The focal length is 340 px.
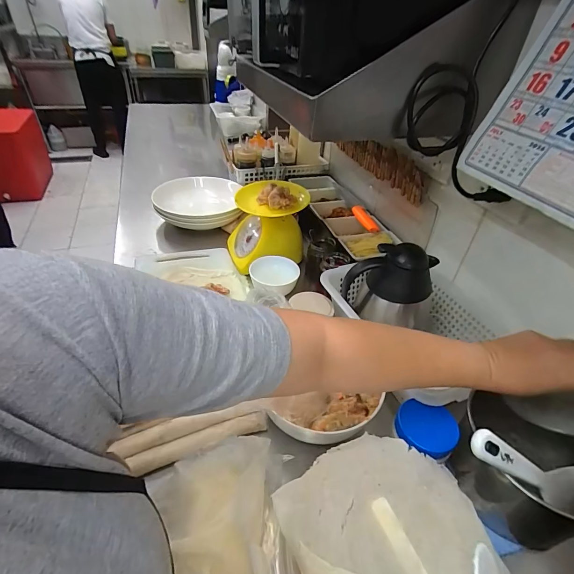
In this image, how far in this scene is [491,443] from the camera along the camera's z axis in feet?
1.10

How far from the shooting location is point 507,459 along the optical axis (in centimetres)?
34.3

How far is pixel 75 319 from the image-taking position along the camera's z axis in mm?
167

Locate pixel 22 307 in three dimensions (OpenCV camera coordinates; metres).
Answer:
(-0.121, 0.010, 0.154)

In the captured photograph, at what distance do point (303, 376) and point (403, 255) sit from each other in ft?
1.09

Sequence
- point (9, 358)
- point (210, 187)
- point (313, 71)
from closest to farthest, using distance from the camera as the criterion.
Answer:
point (9, 358) < point (313, 71) < point (210, 187)

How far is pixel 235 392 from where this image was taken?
0.803 ft

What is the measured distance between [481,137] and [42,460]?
21.83 inches

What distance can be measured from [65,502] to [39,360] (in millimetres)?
76

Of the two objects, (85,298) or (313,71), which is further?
(313,71)

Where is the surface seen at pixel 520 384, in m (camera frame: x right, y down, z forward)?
(0.246, 0.103, 0.355)

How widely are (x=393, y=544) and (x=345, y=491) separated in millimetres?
56

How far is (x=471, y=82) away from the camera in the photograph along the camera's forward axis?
1.518 ft

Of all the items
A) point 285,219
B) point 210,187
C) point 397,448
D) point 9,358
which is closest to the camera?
point 9,358

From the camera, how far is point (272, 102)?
1.943 ft

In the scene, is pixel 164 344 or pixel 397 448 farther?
pixel 397 448

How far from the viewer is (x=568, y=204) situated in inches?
14.37

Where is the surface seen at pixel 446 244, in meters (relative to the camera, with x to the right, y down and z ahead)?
(0.330, -0.087, 0.697)

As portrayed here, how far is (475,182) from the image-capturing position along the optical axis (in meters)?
0.51

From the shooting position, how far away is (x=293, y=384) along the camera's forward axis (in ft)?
0.96

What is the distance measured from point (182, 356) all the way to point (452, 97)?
49.3 cm

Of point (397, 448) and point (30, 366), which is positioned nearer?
point (30, 366)
